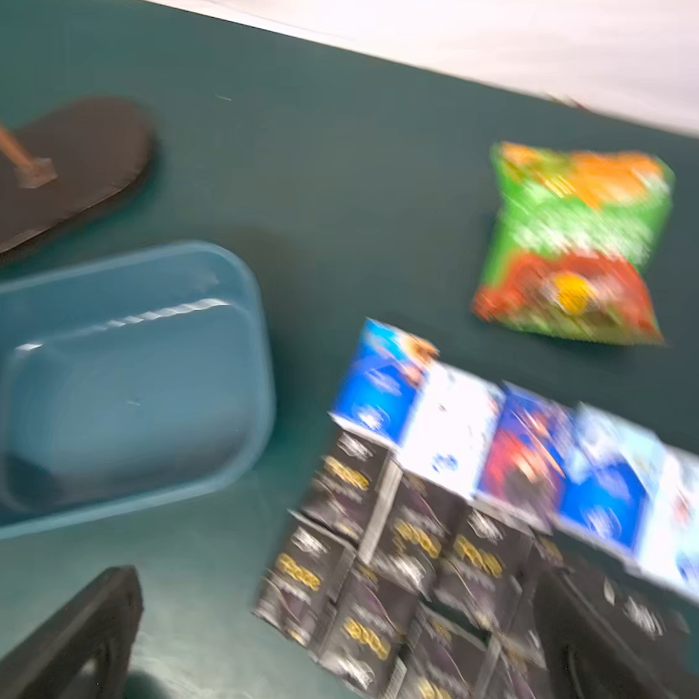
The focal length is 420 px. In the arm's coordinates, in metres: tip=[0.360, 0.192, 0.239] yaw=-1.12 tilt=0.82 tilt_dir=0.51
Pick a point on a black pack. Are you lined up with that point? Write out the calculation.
Black pack: pixel (305, 575)
Spot straight below the gripper: (340, 552)
Offset right in the picture ≈ -0.024 m
Offset up in the picture ≈ -0.014 m
Picture right, in the arm's axes = (cos(yaw), sin(yaw)) = (cos(-1.12), sin(-1.12)) = (0.436, -0.900)
Picture up, in the arm's axes = (-sin(yaw), cos(yaw)) = (0.900, 0.436)
Move = offset right × picture right + offset up × picture up = -0.024 × (0.436, -0.900) + (-0.014) × (0.900, 0.436) = (-0.023, 0.015) m
Goal = tip + move = (0.360, 0.192) + (-0.023, 0.015) = (0.337, 0.207) m
Distance to move = √((-0.023)² + 0.015²) = 0.027 m
Lined up (within 0.02 m)? 0.027 ≥ 0.02, so no
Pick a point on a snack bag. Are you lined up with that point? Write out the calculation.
Snack bag: pixel (586, 208)
Spot straight below the gripper: (340, 552)
Offset right in the picture ≈ 0.185 m
Offset up in the picture ≈ 0.225 m
Picture right, in the arm's axes = (cos(yaw), sin(yaw)) = (cos(-1.12), sin(-1.12)) = (0.436, -0.900)
Picture up, in the arm's axes = (-sin(yaw), cos(yaw)) = (0.900, 0.436)
Move = offset right × picture right + offset up × picture up = 0.185 × (0.436, -0.900) + 0.225 × (0.900, 0.436) = (0.283, -0.068) m
Goal = tip + move = (0.360, 0.192) + (0.283, -0.068) = (0.643, 0.124) m
Distance to move = √(0.283² + (-0.068)²) = 0.291 m
Lined up (within 0.02 m)? 0.291 ≥ 0.02, so no
